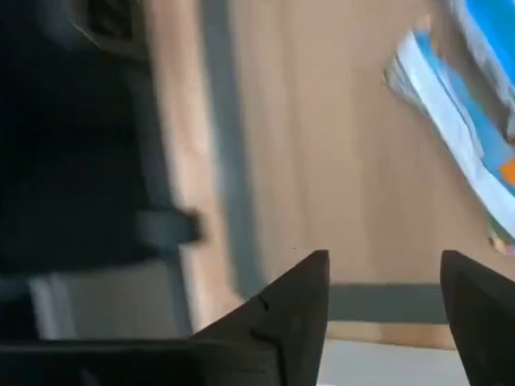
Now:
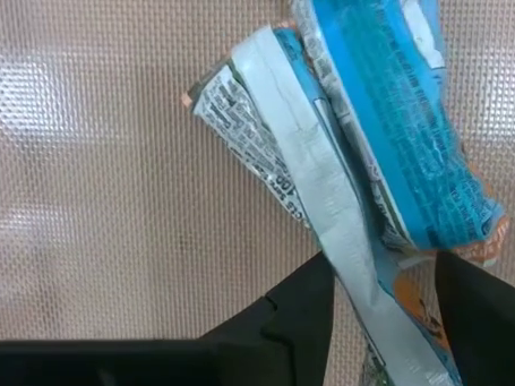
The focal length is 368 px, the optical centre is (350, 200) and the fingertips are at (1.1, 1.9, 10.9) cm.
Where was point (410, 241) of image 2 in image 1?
out of view
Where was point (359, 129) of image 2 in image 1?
[495, 60]
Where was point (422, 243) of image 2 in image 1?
out of view
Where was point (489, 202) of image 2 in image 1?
out of view
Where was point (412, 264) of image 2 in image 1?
out of view
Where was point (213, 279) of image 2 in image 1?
[400, 180]
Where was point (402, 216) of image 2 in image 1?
out of view
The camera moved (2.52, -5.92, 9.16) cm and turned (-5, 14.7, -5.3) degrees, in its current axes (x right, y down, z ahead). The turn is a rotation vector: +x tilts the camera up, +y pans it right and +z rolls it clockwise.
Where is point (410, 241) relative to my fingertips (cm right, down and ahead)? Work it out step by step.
In image 1: out of view, so can't triangulate
Estimated depth ≈ 10.1 cm
Right of the camera = (x − centre x) × depth / focal length = (410 − 350) × 10.1 / 368 = 1.6 cm
Down from the camera = (y − centre y) × depth / focal length = (241 − 200) × 10.1 / 368 = 1.1 cm
From the fingertips = (right, down, depth) − fingertips = (1.6, 1.1, 10.1) − (1.1, 1.9, 10.9) = (0.5, -0.8, -0.8) cm
Between the fingers? yes
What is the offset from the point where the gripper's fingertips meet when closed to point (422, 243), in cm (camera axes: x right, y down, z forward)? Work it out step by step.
In image 1: out of view, so can't triangulate
Estimated depth ≈ 10.1 cm
Right of the camera = (x − centre x) × depth / focal length = (422 − 350) × 10.1 / 368 = 2.0 cm
Down from the camera = (y − centre y) × depth / focal length = (243 − 200) × 10.1 / 368 = 1.2 cm
From the fingertips = (right, down, depth) − fingertips = (2.0, 1.2, 10.1) − (1.1, 1.9, 10.9) = (0.9, -0.7, -0.8) cm
Between the fingers? yes
